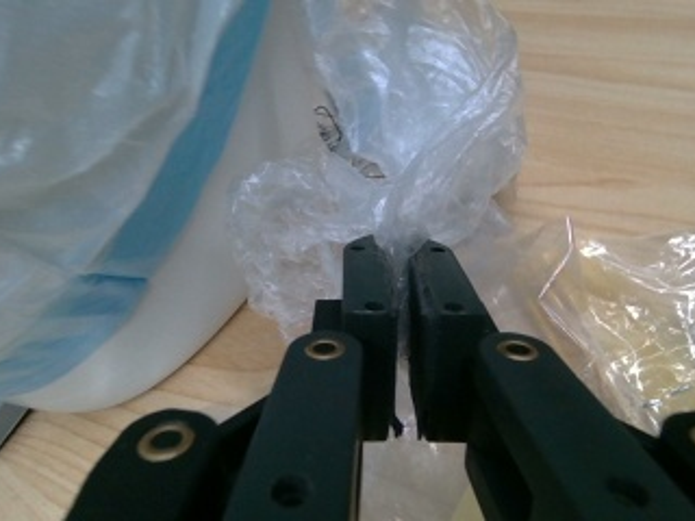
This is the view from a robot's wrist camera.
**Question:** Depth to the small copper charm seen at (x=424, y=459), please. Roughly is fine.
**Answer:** The camera can't see the small copper charm from here.

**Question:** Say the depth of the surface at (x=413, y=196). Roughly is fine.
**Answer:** 12 cm

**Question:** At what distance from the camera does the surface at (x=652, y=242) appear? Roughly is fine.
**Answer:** 15 cm

